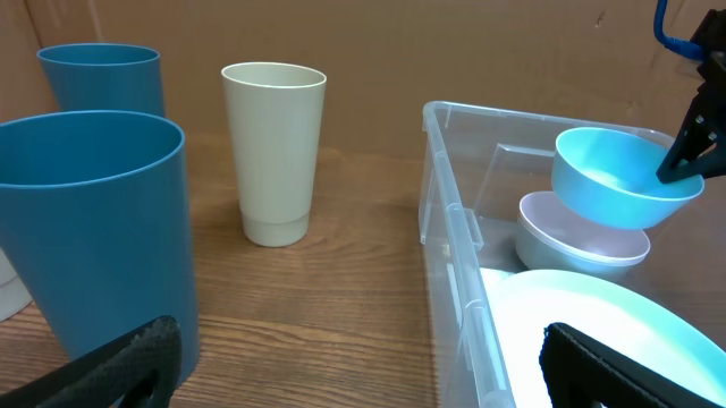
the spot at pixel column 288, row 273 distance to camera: 34.8 cm.
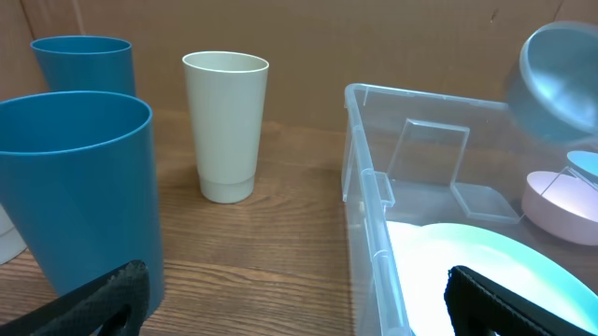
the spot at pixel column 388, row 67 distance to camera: 55.4 cm.
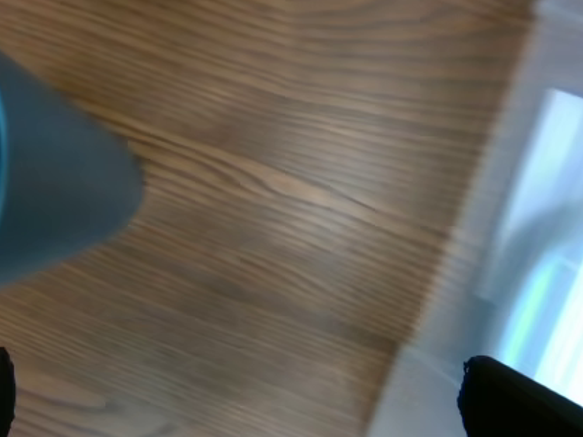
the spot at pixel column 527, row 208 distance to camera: 27.3 cm.
